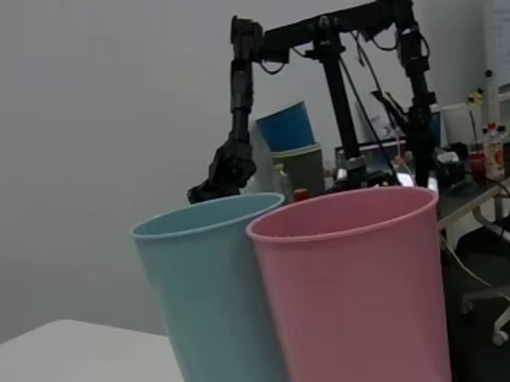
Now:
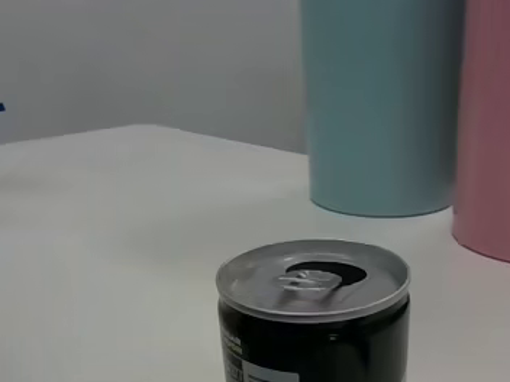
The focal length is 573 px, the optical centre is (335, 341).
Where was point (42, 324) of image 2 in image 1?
out of view
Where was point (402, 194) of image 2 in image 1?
out of view
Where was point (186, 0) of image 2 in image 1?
[88, 171]
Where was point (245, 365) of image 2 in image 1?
out of view
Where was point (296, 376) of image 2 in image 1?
out of view
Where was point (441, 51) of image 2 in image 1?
[263, 297]
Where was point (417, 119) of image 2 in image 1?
[259, 349]
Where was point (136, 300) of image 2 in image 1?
out of view
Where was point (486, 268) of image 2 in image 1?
out of view
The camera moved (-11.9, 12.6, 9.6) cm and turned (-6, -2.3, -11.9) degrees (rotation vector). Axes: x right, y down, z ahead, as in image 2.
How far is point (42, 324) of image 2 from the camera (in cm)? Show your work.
Match in image 1: out of view, so can't triangulate
Depth ≈ 35.2 cm
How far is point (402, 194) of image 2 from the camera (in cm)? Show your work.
Match in image 1: out of view, so can't triangulate
Depth ≈ 52.1 cm
